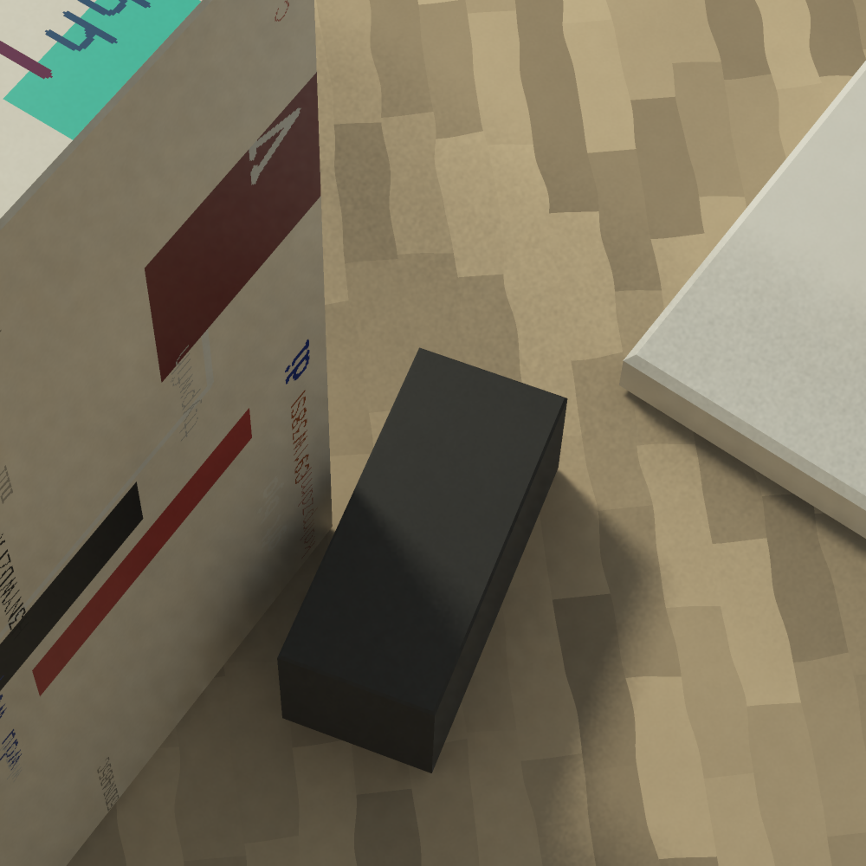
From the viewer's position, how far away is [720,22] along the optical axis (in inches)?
24.61

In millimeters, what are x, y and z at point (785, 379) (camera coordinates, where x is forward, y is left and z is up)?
(557, -79, 12)

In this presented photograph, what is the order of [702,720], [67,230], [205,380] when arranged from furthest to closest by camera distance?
[702,720] → [205,380] → [67,230]

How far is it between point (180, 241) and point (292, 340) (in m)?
0.073

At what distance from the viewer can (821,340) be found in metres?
0.562

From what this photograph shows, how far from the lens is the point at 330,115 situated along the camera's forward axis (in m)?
0.609

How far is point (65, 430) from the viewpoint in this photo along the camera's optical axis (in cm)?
39.6

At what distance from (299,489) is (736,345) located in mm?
110

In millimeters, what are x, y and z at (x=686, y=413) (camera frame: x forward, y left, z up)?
(561, -57, 4)

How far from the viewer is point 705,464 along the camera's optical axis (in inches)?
22.18

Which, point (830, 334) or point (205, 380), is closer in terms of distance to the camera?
point (205, 380)

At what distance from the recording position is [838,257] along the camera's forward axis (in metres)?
0.573

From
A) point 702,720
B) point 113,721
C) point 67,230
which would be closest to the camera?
point 67,230

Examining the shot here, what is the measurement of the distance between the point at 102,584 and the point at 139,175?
102 mm

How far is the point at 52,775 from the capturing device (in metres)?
0.477

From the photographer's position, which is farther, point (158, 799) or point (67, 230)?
point (158, 799)

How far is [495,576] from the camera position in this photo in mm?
517

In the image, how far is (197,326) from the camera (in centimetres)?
42.1

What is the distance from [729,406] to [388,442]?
0.080m

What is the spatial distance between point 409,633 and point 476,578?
0.019 metres

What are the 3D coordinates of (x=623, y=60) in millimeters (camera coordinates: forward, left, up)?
(619, -48, 93)

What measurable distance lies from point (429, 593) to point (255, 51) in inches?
6.24
